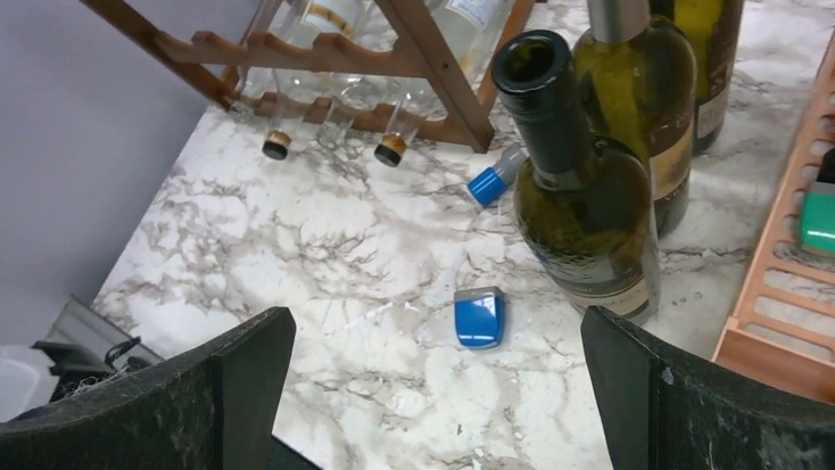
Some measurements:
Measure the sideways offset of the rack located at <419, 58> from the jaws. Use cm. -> 2.5 centimeters left
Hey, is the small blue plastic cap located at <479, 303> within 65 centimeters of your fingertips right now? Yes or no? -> Yes
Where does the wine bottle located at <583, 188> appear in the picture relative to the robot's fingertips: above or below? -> Above
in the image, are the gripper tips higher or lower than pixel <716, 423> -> Higher
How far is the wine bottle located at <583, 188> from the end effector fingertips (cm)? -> 11.7 centimeters
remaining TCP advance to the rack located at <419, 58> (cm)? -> 30.1 centimeters
